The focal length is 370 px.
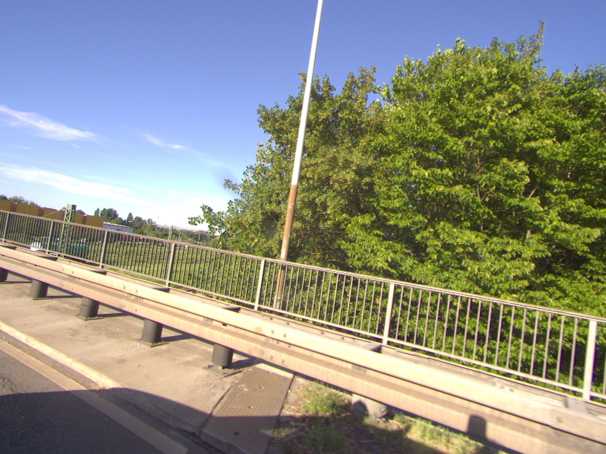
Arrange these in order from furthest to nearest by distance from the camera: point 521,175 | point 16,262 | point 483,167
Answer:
point 483,167 → point 521,175 → point 16,262

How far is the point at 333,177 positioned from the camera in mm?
8035

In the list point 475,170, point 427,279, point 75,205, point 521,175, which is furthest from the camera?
point 75,205

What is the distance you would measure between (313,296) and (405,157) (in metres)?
3.18

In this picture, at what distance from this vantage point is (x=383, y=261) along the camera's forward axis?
6319mm

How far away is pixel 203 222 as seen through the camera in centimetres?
1347

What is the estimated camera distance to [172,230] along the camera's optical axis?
7631 cm

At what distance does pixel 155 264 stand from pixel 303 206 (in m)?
3.62

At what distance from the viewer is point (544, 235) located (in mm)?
6996

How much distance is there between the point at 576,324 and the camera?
19.4 ft

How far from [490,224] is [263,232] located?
17.9 feet

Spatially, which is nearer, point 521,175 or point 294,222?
point 521,175

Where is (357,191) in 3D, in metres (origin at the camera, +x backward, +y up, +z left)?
(-8.87, 0.82, -1.30)

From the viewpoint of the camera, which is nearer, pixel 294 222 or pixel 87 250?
pixel 294 222

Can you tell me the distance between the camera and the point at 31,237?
1138 centimetres

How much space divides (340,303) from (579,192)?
677 cm

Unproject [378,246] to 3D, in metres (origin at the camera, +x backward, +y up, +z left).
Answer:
(-6.98, -0.35, -1.42)

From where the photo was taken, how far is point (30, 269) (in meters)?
5.31

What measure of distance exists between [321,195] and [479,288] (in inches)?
140

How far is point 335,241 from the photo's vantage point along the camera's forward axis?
1551 centimetres

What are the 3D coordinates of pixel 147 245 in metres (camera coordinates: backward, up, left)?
(-8.83, -0.43, 3.62)

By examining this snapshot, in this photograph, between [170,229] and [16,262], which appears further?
[170,229]

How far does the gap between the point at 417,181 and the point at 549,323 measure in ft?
10.7
